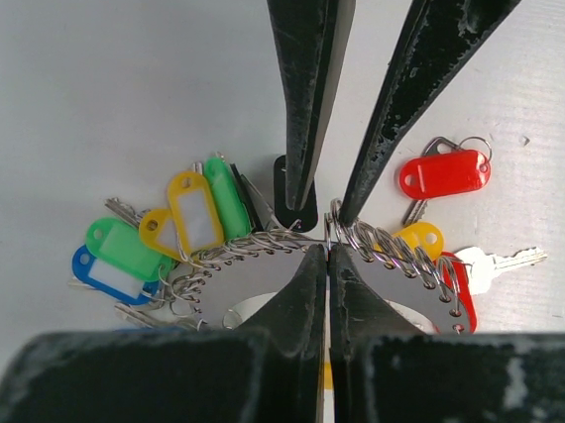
<question>Taking the pinched key at pixel 487,265 as reference, does the green tag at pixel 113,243 lie to the right or left of it in the picture? Format: JSON</question>
<answer>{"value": "left"}</answer>
<question>If you had to move the yellow key at pixel 195,218 by hand to line it up with the gripper, which sideways direction in the image would you move it? Format: JSON</question>
<answer>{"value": "right"}</answer>
<question>left or right: which way does the green tag go to reach the red-tagged key at pixel 449,173? Format: JSON</question>
<answer>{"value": "right"}</answer>
<question>With respect to the picture, does the pinched key at pixel 487,265 head down or up to reach the red-tagged key at pixel 449,173? Format: JSON</question>
<answer>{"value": "up"}</answer>
